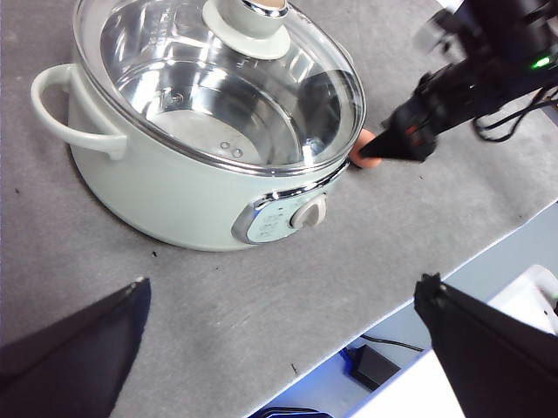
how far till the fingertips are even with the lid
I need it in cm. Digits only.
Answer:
33.6
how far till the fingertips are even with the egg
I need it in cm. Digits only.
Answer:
38.9
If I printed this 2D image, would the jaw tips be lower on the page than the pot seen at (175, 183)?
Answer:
yes
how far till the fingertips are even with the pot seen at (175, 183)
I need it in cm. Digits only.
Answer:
14.9
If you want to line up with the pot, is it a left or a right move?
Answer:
left
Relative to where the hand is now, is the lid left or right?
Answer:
left
